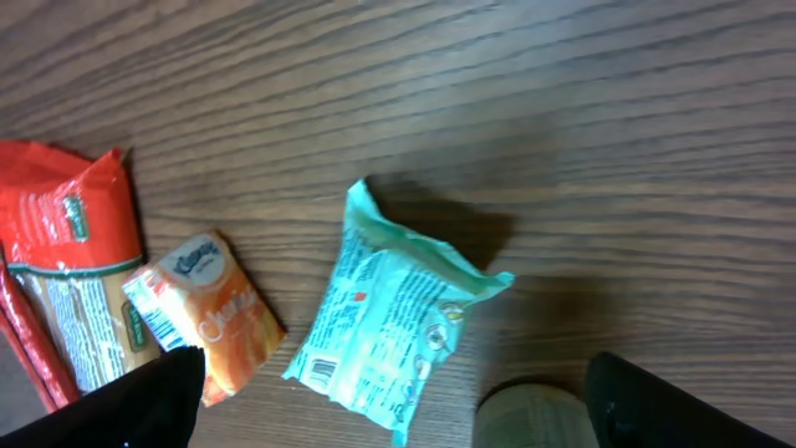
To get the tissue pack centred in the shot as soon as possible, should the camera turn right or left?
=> Left.
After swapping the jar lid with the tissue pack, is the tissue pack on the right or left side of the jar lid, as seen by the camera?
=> Right.
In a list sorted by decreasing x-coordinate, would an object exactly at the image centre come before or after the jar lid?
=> After.
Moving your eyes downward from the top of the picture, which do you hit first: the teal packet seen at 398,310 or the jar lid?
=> The teal packet.
